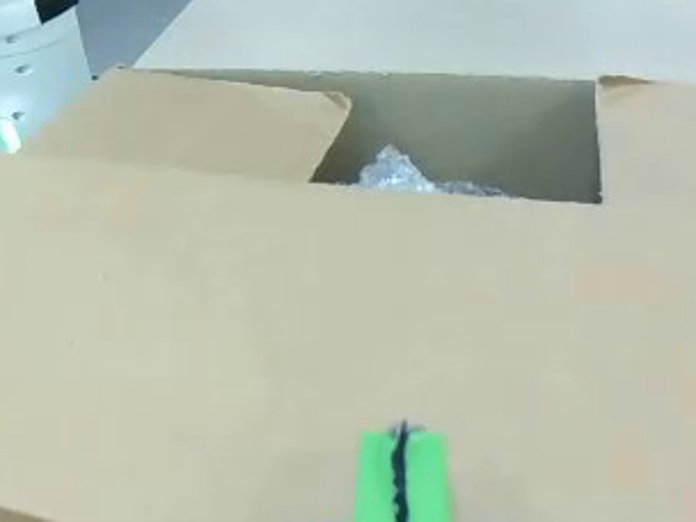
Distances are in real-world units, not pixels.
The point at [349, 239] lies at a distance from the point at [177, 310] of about 5.4 cm.
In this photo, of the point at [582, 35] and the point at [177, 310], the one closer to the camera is the point at [177, 310].
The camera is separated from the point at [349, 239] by 23.9 cm.
